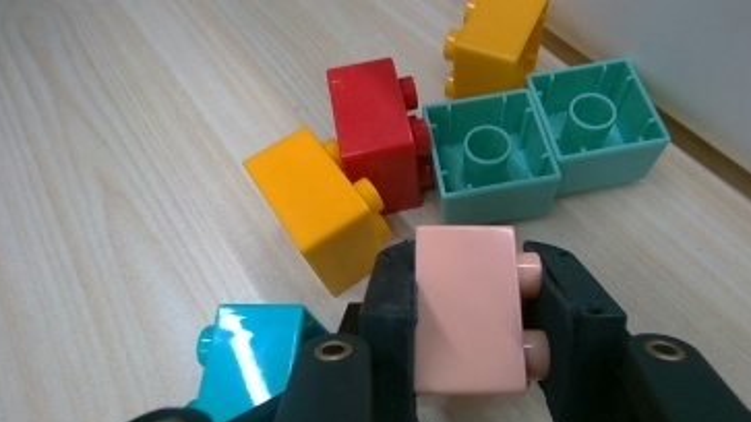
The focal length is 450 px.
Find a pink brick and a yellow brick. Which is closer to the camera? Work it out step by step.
Pink brick: at (466, 309), depth ≈ 8.5 cm
Yellow brick: at (315, 207), depth ≈ 10.6 cm
Depths: 8.5 < 10.6
Answer: pink brick
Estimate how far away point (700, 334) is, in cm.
12.0
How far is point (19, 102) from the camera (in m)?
0.17
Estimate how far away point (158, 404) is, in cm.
11.8
